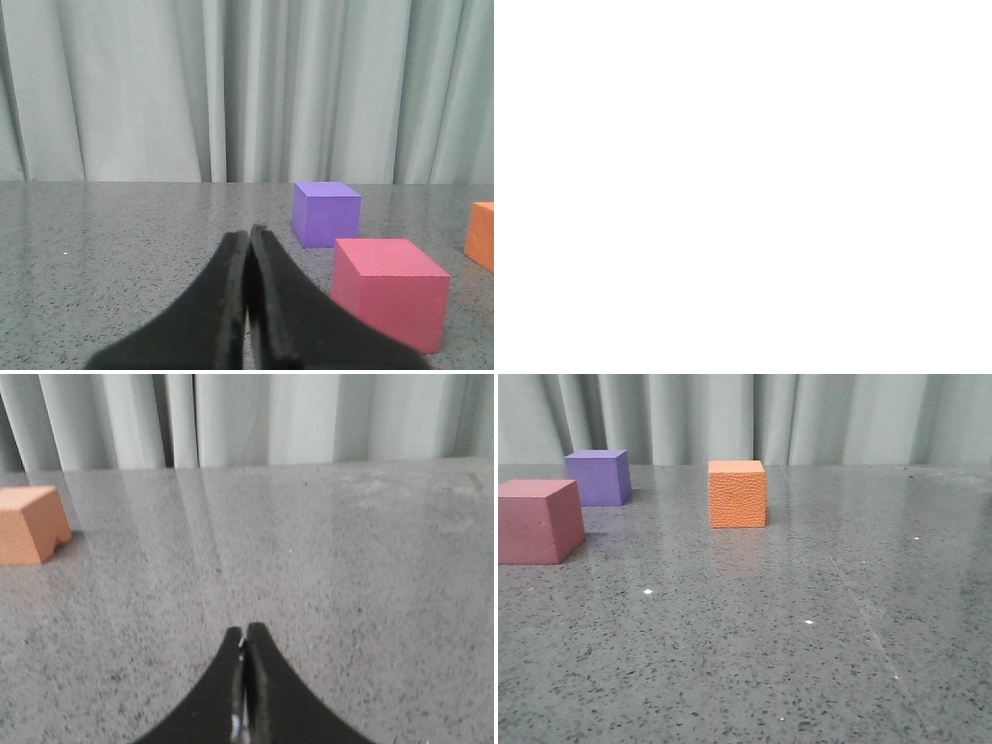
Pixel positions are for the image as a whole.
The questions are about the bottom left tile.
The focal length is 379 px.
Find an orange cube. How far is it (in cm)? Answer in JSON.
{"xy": [30, 524], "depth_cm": 35.3}
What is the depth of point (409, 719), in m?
0.194
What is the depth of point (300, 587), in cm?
30.8
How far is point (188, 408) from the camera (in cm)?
62.1
